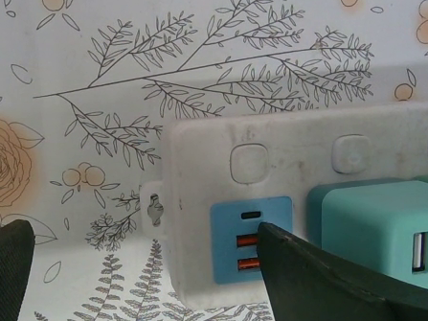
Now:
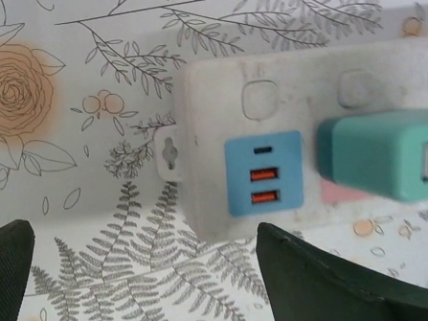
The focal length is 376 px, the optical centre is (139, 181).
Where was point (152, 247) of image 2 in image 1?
[136, 320]
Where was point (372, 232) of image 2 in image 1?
hidden
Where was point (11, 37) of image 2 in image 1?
out of view
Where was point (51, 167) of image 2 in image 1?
hidden
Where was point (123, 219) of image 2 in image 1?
[106, 293]
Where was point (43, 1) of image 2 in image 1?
[21, 75]
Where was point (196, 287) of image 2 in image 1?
out of view
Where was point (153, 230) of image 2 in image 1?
[137, 303]
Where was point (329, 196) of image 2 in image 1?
hidden
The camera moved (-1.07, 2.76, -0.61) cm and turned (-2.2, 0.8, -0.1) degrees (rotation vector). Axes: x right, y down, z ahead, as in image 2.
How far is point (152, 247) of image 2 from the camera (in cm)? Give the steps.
In image 1: (136, 320)
Lens distortion: small
With the camera's turn undone = (136, 320) rotated by (2.2, -0.8, 0.1) degrees = (131, 304)
Disparity in y = 304 - 247 = 57 px
Pixels from centre = 304 - 181 = 123 px
Depth = (focal length × move down - pixels from centre × move ahead) / disparity = (376 × 2.76 - 123 × (-0.61)) / 57 = (1037.76 - (-75.03)) / 57 = 1112.79 / 57 = 19.5 cm
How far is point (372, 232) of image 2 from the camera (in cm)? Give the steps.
In image 1: hidden, so can't triangulate
Depth ≈ 20.4 cm
